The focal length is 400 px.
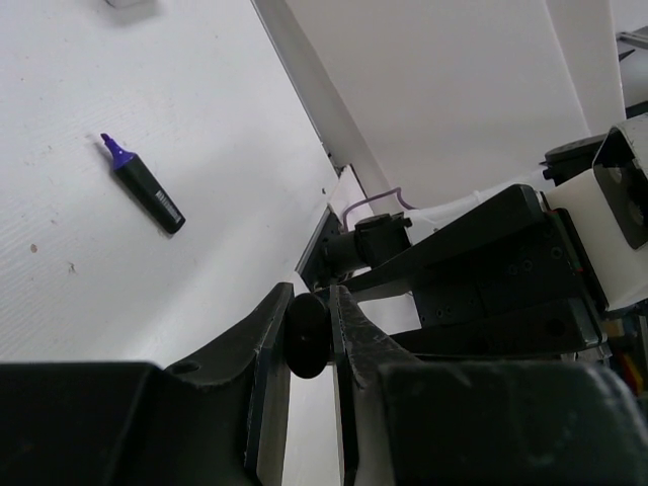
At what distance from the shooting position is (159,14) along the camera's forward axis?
438 mm

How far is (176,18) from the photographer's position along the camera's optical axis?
1.525 feet

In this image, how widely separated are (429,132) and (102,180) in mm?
676

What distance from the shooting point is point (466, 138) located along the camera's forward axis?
2.724ft

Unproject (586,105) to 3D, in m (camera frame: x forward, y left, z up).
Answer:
(0.797, -0.529, 0.291)

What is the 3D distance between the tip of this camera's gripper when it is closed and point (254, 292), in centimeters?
31.8

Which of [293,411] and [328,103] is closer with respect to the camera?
[293,411]

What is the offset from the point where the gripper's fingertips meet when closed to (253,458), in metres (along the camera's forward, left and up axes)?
(-0.078, 0.007, -0.022)

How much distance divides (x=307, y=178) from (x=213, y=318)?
347mm

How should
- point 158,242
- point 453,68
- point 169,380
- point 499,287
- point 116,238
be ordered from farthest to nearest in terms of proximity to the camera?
point 453,68 > point 158,242 > point 116,238 > point 499,287 > point 169,380

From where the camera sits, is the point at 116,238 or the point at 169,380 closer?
the point at 169,380

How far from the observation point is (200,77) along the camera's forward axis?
0.48 m

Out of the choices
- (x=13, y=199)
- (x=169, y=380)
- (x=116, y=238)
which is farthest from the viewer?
(x=116, y=238)

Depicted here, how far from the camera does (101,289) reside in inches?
11.54

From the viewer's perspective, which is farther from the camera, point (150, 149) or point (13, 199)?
point (150, 149)

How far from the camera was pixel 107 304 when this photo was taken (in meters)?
0.29

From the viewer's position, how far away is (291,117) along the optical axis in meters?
0.68

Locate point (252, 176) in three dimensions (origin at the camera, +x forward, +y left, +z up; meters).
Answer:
(0.518, 0.097, 0.094)

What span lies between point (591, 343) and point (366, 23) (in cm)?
74.0

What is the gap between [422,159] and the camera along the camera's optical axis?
34.05 inches

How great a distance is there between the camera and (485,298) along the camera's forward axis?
0.659ft

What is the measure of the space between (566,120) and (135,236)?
833 mm

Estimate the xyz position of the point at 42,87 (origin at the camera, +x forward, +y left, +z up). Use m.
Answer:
(0.294, 0.214, 0.121)

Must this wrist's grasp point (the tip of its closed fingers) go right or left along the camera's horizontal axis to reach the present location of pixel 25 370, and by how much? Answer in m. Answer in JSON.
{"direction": "left", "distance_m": 0.021}

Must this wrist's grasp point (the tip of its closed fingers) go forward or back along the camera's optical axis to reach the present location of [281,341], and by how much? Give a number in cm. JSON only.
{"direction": "back", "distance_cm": 4.3}

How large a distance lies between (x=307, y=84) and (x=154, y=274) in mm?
579

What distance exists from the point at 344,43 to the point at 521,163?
1.473 feet
